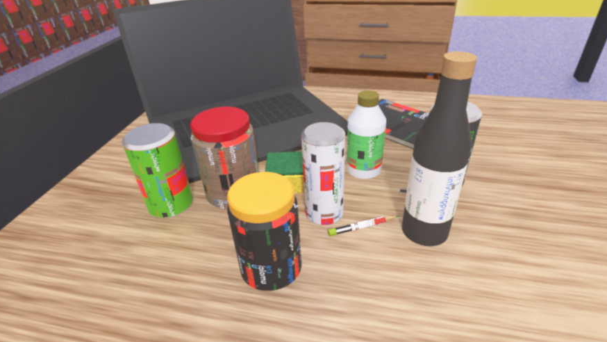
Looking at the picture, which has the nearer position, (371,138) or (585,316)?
(585,316)

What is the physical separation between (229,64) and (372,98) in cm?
37.8

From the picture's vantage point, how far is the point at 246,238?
0.372 m

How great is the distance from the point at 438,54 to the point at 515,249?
4.908ft

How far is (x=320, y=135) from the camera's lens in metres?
0.438

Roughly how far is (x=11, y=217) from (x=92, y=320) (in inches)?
15.84

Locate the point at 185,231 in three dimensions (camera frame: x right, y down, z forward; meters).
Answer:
(-0.162, 0.082, 0.509)

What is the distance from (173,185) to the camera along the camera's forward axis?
1.658 feet

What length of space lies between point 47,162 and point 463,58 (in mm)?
758

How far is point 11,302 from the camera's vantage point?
1.399ft

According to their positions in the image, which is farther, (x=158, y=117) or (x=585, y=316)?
(x=158, y=117)

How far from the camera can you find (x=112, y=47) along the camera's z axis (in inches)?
34.17

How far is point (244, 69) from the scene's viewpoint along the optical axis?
79.4cm

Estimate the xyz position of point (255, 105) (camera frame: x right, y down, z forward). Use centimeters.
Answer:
(-10.3, -14.0, 79.2)

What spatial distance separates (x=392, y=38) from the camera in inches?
67.35

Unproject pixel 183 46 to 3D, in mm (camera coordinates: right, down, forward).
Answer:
(-236, -244, 730)

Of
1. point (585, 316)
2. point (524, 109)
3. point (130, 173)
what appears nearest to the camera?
point (585, 316)

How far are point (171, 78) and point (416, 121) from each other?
486 millimetres

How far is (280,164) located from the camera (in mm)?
558

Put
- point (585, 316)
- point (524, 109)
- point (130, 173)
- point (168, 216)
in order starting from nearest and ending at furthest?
point (585, 316) < point (168, 216) < point (130, 173) < point (524, 109)

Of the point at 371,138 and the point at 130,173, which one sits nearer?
the point at 371,138

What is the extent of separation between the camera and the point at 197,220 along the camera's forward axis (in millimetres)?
525

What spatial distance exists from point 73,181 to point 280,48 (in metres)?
0.481
